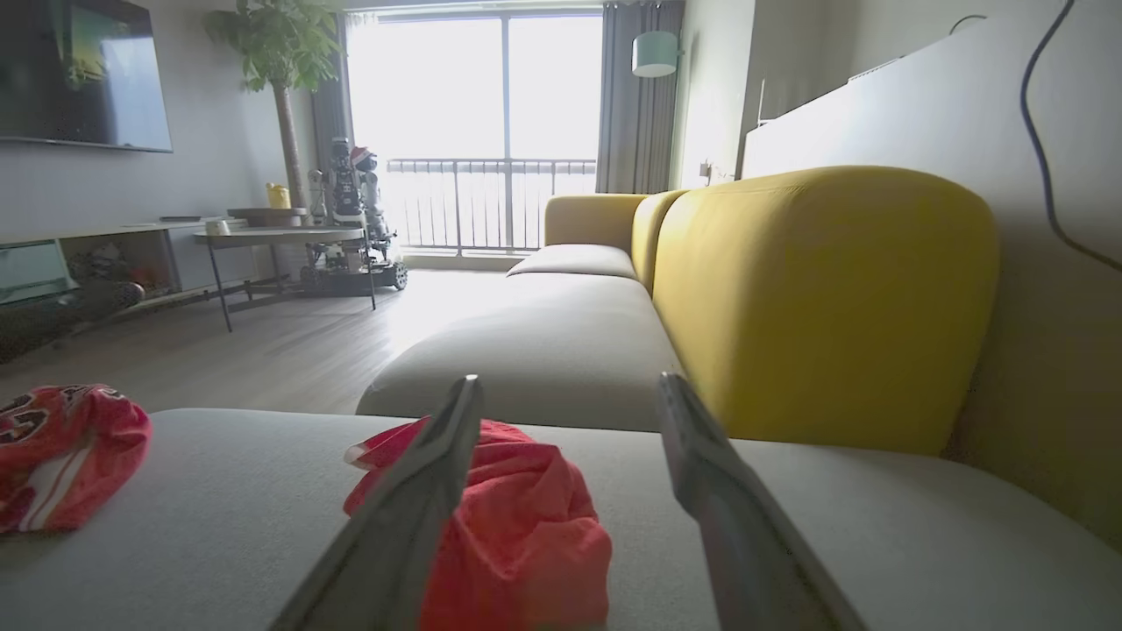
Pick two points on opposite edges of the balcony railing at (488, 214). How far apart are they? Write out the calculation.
Real span ≈ 74.0 cm
Edge pixels: (488, 159), (488, 250)
Apparent span = 250 - 159 = 91 px
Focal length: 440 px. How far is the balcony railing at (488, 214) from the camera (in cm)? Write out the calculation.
Distance = focal length × real span / apparent span = 440 × 74.0 / 91 = 357.8 cm
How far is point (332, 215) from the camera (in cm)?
266.9
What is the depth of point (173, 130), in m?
2.36
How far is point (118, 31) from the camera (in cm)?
198.9
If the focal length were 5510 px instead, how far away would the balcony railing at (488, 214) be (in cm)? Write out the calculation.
Distance = focal length × real span / apparent span = 5510 × 74.0 / 91 = 4480.7 cm
